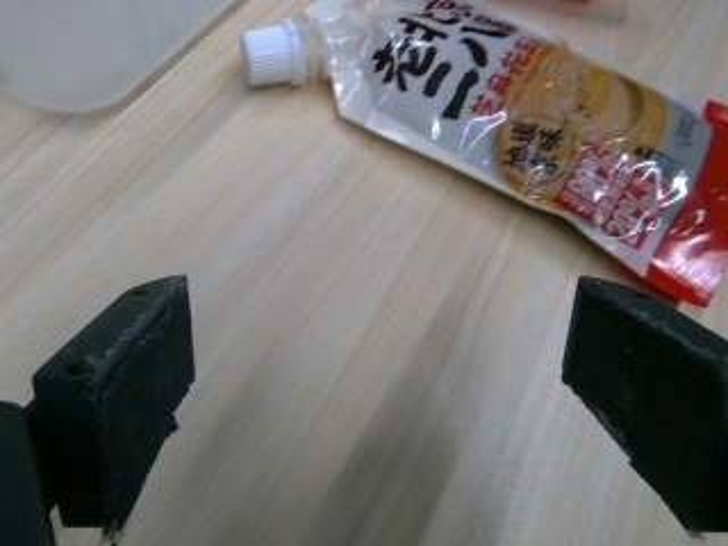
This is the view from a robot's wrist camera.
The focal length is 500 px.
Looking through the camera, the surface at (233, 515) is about 11.2 cm away.
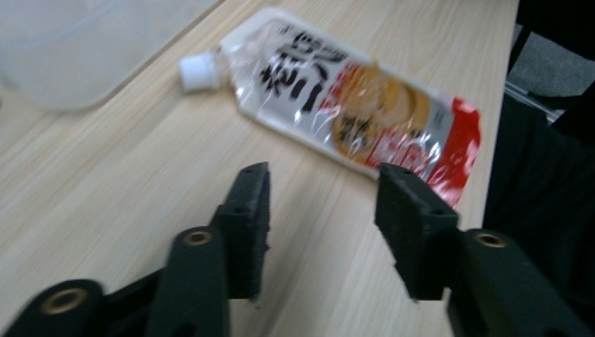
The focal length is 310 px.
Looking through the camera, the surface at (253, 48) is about 18.1 cm away.
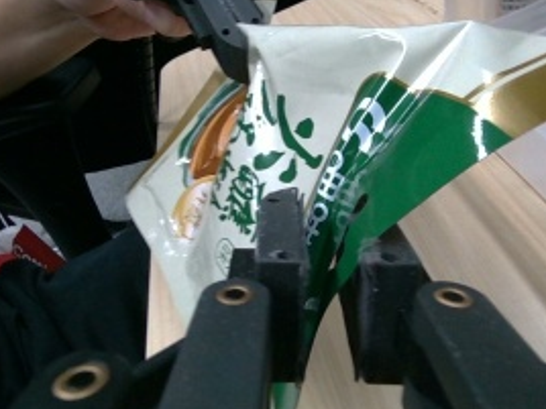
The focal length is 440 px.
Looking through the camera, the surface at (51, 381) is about 5.5 cm away.
